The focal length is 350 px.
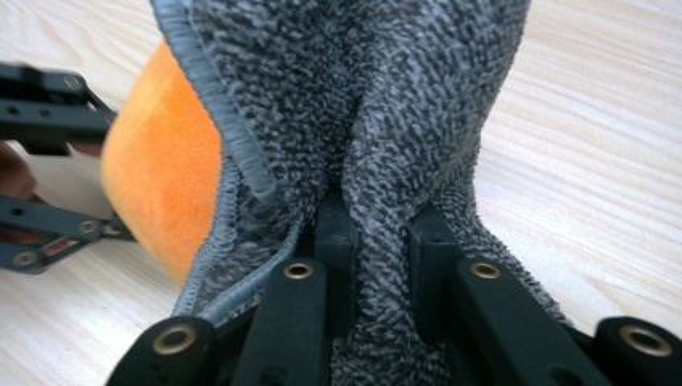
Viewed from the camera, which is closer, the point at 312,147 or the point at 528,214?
the point at 312,147

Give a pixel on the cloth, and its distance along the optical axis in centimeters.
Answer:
(378, 161), 8.0 centimeters

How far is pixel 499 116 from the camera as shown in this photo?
22.7 centimetres

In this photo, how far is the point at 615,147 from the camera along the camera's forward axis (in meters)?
0.22

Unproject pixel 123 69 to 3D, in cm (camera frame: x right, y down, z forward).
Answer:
(-15.9, -9.0, 25.4)

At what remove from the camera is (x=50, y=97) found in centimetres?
15.7

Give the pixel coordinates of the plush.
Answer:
(161, 169)

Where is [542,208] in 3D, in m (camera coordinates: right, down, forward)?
(0.117, 0.009, 0.201)

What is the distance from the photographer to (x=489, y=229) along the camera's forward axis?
0.20 m

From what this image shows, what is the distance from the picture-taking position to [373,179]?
81 mm

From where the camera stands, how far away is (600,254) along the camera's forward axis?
0.620ft

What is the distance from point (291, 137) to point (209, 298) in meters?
0.04

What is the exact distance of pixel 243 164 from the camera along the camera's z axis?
0.262 feet

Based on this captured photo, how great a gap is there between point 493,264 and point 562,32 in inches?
10.33

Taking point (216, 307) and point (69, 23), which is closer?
point (216, 307)

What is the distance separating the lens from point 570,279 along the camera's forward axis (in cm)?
18.4

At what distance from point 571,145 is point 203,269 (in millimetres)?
226

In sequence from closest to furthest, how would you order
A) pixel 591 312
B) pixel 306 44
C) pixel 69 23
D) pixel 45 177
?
1. pixel 306 44
2. pixel 591 312
3. pixel 45 177
4. pixel 69 23

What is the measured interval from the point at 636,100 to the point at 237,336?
0.933 feet
